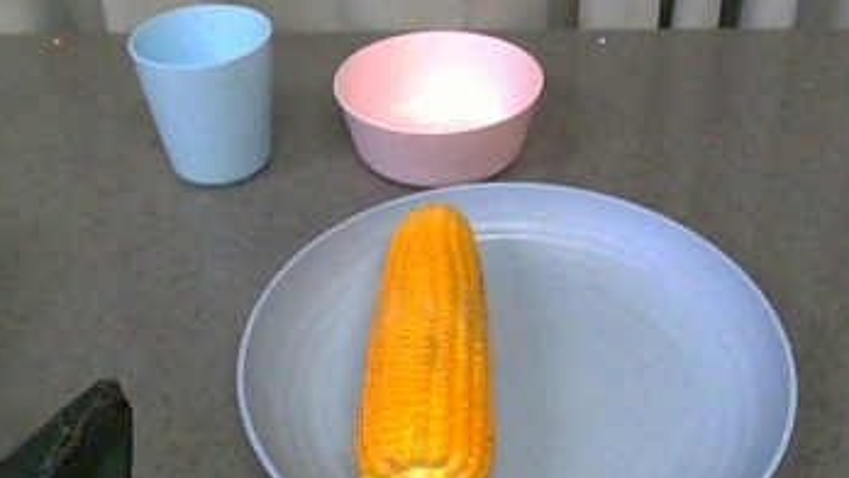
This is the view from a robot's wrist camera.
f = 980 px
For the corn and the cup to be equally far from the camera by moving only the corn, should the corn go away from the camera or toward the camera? Away from the camera.
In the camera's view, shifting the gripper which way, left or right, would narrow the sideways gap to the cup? Left.
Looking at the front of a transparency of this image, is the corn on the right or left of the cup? Right.
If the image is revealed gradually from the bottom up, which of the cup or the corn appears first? The corn.
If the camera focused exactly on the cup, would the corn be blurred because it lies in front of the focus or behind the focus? In front of the focus.
